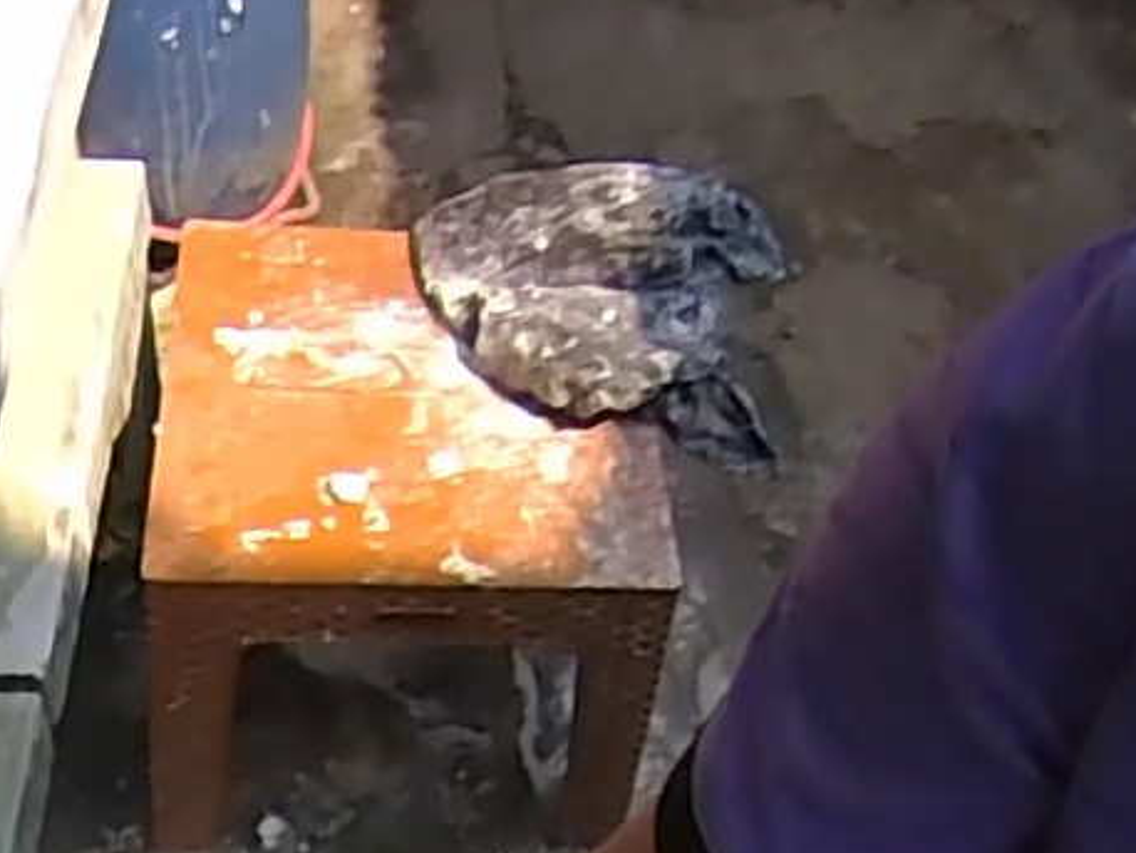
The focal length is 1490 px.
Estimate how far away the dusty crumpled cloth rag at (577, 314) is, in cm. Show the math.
Endpoints: (413, 273), (793, 273)
Real span ~ 36.0 cm
Apparent span = 793 - 413 = 380 px
Depth = focal length * real span / apparent span = 1490 * 36.0 / 380 = 141.2 cm
